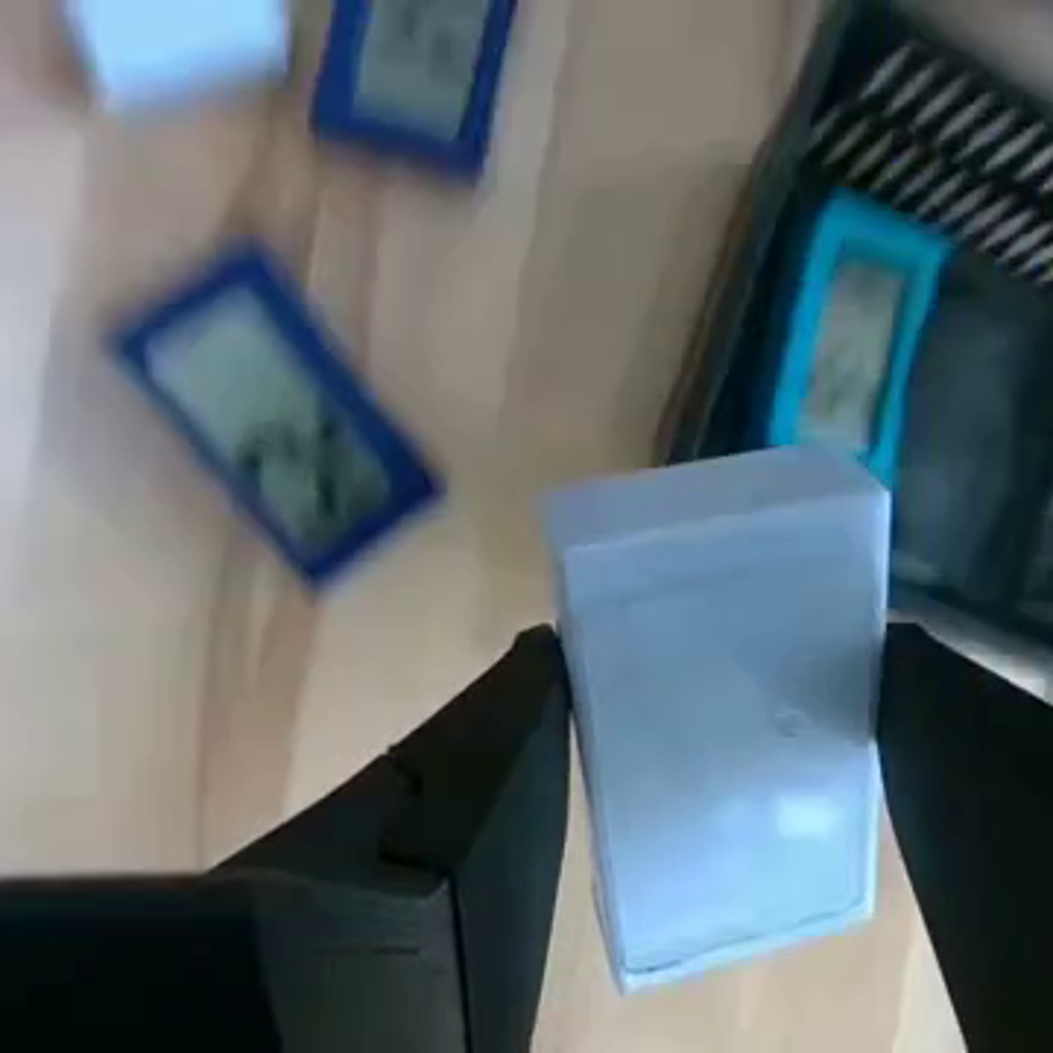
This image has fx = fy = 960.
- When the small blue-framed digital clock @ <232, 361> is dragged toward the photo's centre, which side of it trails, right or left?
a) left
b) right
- a
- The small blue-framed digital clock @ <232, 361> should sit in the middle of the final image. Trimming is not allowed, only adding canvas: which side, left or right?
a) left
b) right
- a
